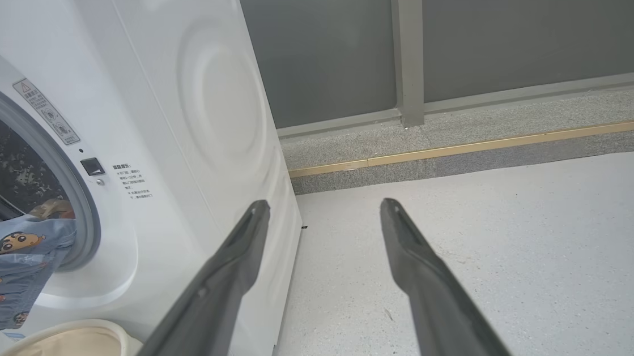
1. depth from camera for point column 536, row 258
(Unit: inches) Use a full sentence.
The distance between the lens and point column 536, row 258 is 25.5 inches.
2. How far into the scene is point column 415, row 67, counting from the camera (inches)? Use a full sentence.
Point column 415, row 67 lies at roughly 40.1 inches from the camera.
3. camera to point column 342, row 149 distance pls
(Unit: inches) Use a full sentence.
The estimated depth of point column 342, row 149 from the camera is 43.7 inches.
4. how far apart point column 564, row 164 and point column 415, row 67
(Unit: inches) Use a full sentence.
The distance separating point column 564, row 164 and point column 415, row 67 is roughly 24.7 inches.
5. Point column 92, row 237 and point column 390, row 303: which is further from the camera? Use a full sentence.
Comparing how far point column 92, row 237 and point column 390, row 303 are from the camera, the farther is point column 390, row 303.
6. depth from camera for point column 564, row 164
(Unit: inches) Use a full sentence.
Relative to the camera, point column 564, row 164 sits at a depth of 36.3 inches.
